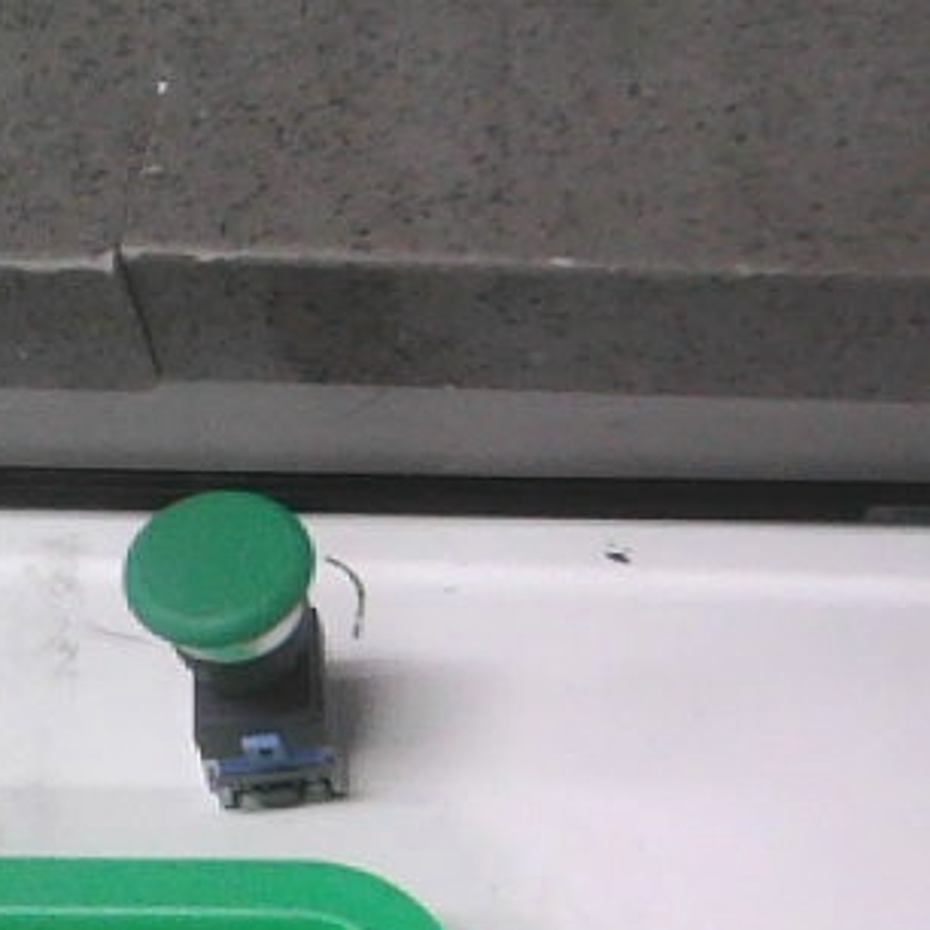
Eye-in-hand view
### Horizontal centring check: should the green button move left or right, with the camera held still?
Right.

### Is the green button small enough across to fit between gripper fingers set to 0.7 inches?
No.

